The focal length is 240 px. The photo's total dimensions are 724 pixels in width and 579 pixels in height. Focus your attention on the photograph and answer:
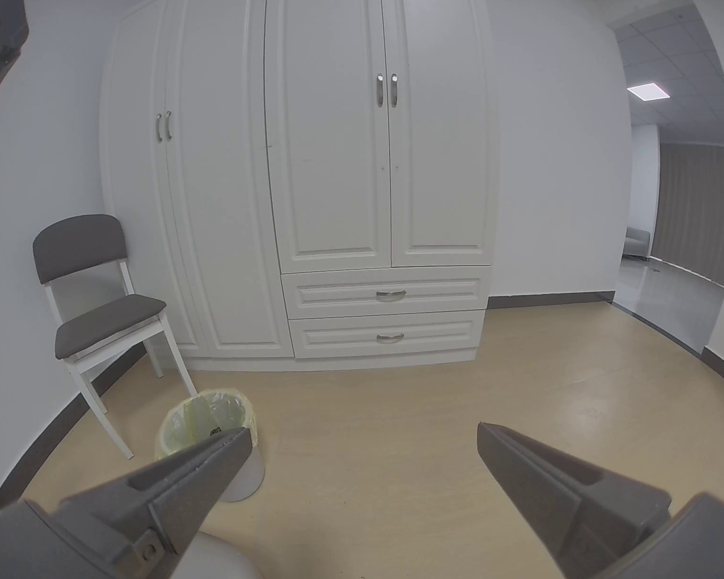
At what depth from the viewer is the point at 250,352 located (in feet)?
3.20

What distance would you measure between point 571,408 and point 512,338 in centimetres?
54.7

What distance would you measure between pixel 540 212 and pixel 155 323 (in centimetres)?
204.1

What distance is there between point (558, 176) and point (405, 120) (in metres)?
1.26

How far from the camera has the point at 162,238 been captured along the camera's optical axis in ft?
2.60

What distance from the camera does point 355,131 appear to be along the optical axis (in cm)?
71.9

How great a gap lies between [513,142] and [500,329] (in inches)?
43.56

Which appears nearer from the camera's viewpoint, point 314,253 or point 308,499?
point 308,499

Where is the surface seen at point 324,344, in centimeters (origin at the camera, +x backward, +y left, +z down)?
(-97.0, 15.2, 22.1)

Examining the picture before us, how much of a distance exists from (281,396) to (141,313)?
22.93 inches

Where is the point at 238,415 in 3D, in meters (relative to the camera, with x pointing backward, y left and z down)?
(-0.530, 0.310, 0.312)

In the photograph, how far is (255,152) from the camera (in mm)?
723

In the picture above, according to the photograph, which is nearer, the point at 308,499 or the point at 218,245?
the point at 308,499

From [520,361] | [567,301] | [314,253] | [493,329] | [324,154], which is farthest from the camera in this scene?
[567,301]

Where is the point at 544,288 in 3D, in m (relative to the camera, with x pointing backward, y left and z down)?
(-1.530, -1.316, -0.025)

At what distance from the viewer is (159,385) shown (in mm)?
881

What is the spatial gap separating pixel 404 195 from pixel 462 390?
29.51 inches

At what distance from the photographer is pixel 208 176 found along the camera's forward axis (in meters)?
0.73

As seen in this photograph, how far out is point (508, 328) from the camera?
130.3 centimetres

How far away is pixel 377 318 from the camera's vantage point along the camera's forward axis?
36.98 inches

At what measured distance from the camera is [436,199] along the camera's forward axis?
0.80 meters

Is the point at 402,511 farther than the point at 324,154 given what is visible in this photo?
No

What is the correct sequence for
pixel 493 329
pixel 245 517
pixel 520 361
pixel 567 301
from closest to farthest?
pixel 245 517, pixel 520 361, pixel 493 329, pixel 567 301
